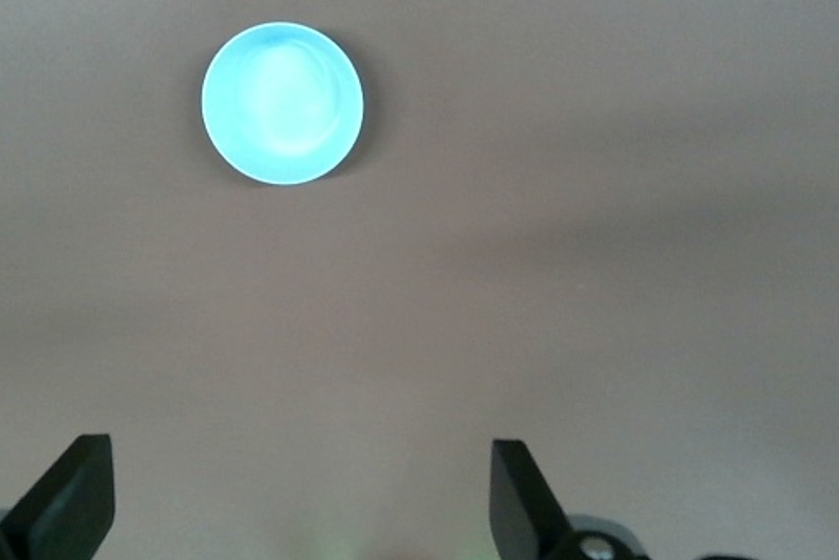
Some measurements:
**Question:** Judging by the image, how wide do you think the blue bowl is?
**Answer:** 4.7 inches

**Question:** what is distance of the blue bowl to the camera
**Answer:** 20.4 inches

